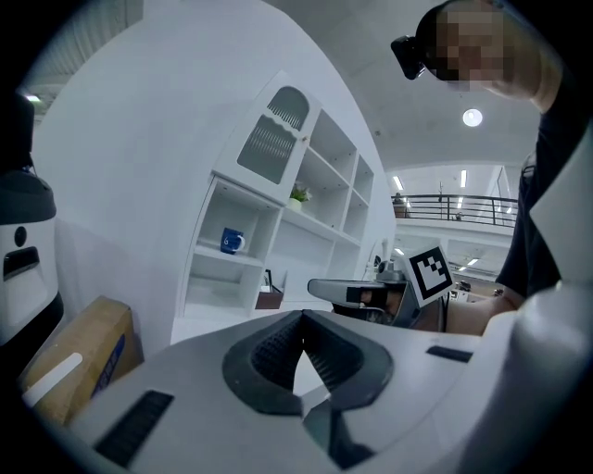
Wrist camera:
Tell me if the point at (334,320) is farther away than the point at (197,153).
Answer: no
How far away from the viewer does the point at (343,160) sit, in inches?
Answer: Its depth is about 36.5 inches.
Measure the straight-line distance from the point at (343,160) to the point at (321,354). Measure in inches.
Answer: Around 44.0 inches.
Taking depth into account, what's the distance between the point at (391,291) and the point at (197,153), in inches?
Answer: approx 23.7 inches
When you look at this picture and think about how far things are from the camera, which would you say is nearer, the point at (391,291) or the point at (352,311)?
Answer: Going with the point at (391,291).
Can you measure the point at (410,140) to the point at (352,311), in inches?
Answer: Roughly 240.8 inches in a straight line.
